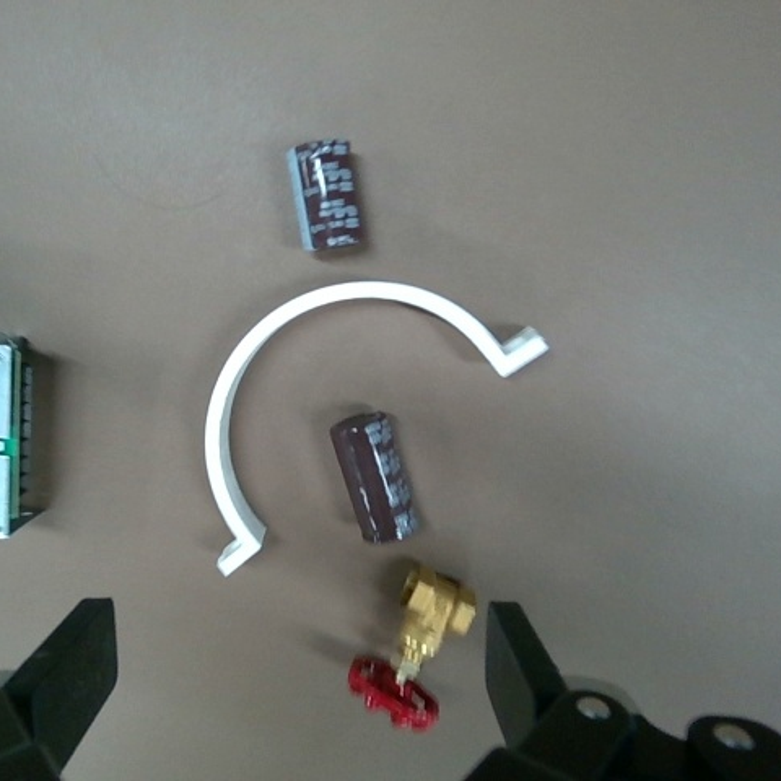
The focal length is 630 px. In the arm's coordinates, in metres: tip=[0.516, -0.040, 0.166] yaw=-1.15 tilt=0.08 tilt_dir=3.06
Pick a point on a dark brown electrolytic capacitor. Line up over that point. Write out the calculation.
Dark brown electrolytic capacitor: at (362, 438)
Where the gripper would land: (333, 462)
Gap right in the picture ≈ 0.015 m
Gap up in the picture ≈ 0.019 m
Picture right, in the arm's axes = (cos(yaw), sin(yaw)) = (cos(-1.15), sin(-1.15)) = (0.408, -0.913)
Picture up, in the arm's axes = (-sin(yaw), cos(yaw)) = (0.913, 0.408)
Move = gap right · picture right + gap up · picture up = 0.015 · (0.408, -0.913) + 0.019 · (0.913, 0.408) = (0.023, -0.006) m
Goal = tip + move = (0.516, -0.040) + (0.023, -0.006) = (0.539, -0.046) m
Distance to move = √(0.023² + (-0.006)²) = 0.024 m
Already lined up (within 0.02 m)? 0.024 ≥ 0.02, so no
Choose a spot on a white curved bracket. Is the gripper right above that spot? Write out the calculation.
White curved bracket: at (510, 357)
Where the gripper would land: (333, 462)
Gap right in the picture ≈ 0.086 m
Gap up in the picture ≈ 0.058 m
Picture right, in the arm's axes = (cos(yaw), sin(yaw)) = (cos(-1.15), sin(-1.15)) = (0.408, -0.913)
Picture up, in the arm's axes = (-sin(yaw), cos(yaw)) = (0.913, 0.408)
Move = gap right · picture right + gap up · picture up = 0.086 · (0.408, -0.913) + 0.058 · (0.913, 0.408) = (0.088, -0.055) m
Goal = tip + move = (0.516, -0.040) + (0.088, -0.055) = (0.604, -0.095) m
Distance to move = √(0.088² + (-0.055)²) = 0.104 m
Lined up (within 0.02 m)? 0.104 ≥ 0.02, so no
